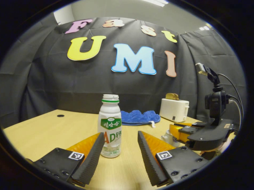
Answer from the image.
From the camera, how far is the white toaster at <174, 109>? [mm] Answer: 533 mm.
whether the small white teapot at <168, 137> is farther from the viewer than the blue cloth at <139, 117>
(yes/no) Answer: No.
For this image, determine the depth of the wooden table at <56, 129>. [mm] Answer: 271 mm.
